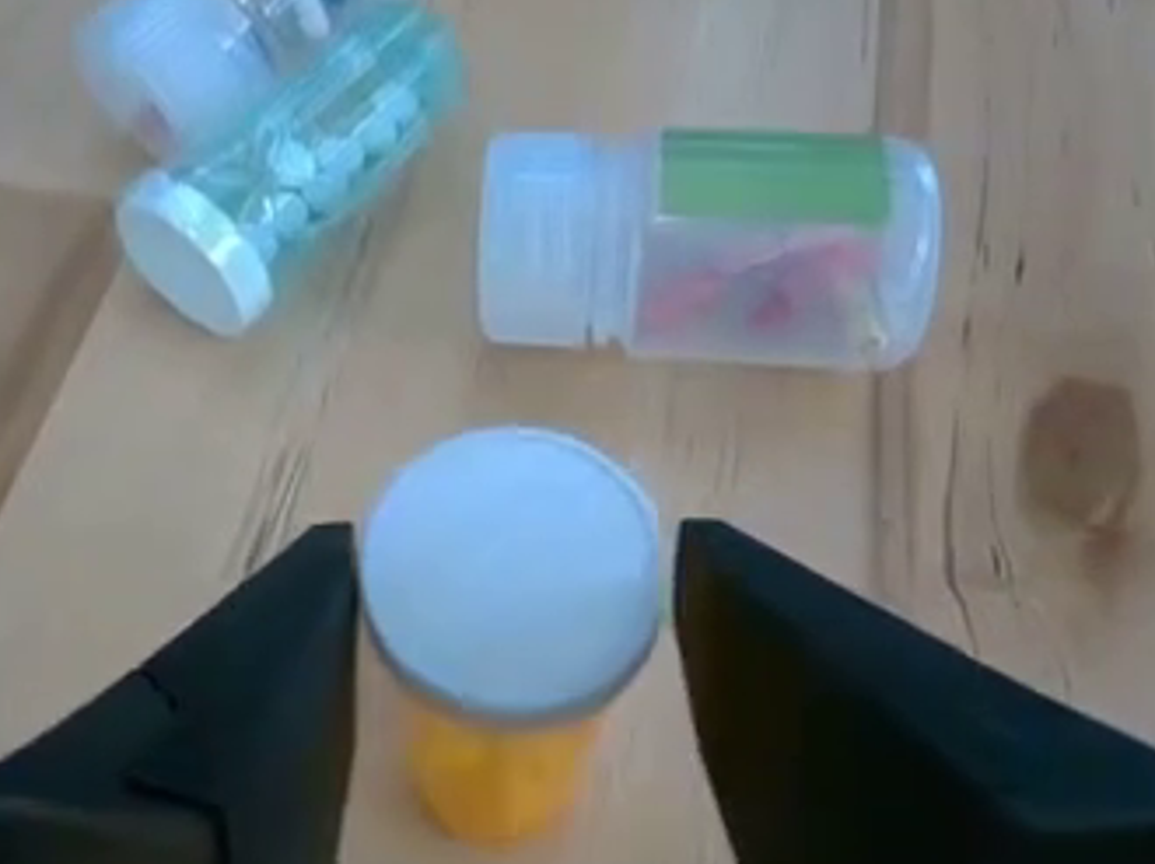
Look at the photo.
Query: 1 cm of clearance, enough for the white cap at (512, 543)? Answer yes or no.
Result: no
